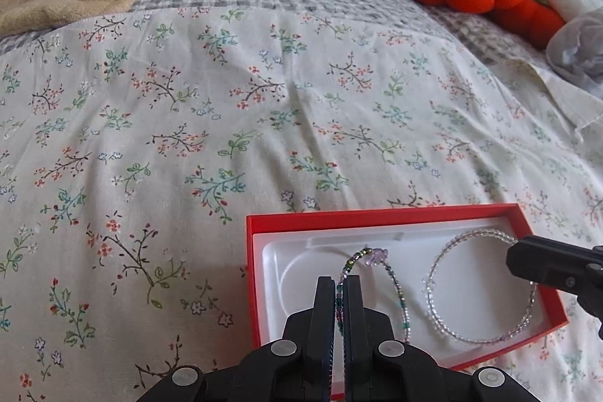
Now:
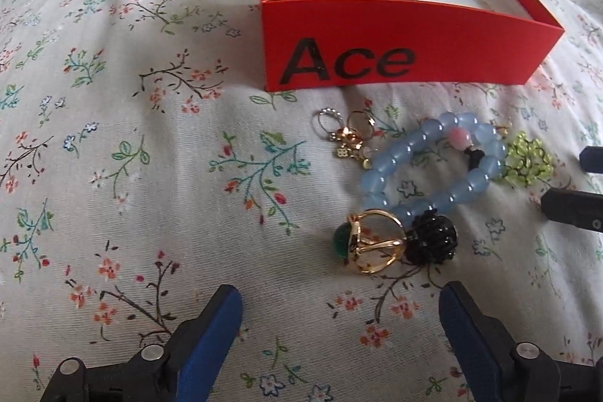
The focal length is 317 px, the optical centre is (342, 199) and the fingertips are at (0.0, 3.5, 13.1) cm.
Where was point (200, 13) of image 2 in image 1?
[186, 277]
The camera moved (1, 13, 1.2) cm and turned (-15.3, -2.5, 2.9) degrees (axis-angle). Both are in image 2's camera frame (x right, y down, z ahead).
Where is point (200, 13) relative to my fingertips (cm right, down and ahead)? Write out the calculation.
Match in image 1: (186, 277)
Lens distortion: too large to triangulate
Depth by eye ≈ 17.3 cm
Right of the camera ≈ -9.8 cm
Down from the camera ≈ -12.7 cm
From the fingertips = (right, down, depth) - fingertips = (-9.8, -12.7, 17.3) - (0.0, 3.5, 13.1) = (-9.8, -16.2, 4.2) cm
Is that point where the fingertips would close? no
